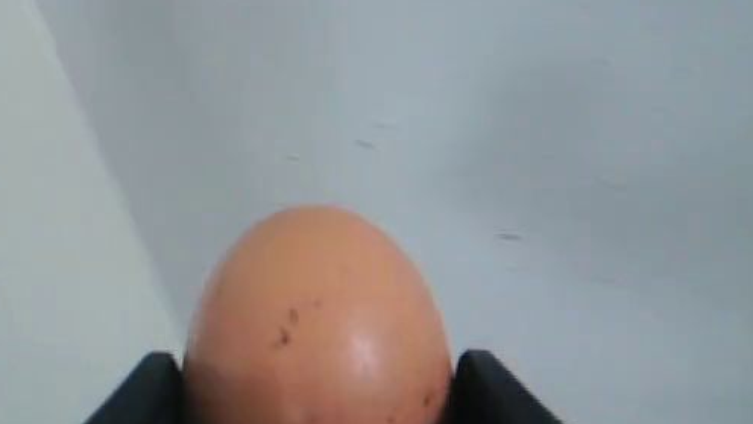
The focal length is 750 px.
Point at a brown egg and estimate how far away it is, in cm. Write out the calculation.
Position in the image: (318, 362)
Endpoints: (185, 401), (447, 401)
Span in pixels = 447 − 185 = 262 px
Physical span ≈ 3.7 cm
Distance from the camera = focal length × physical span / span in pixels = 750 × 3.7 / 262 = 10.6 cm
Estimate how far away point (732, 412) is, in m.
0.519
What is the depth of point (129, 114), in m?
0.786
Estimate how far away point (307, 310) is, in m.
0.099
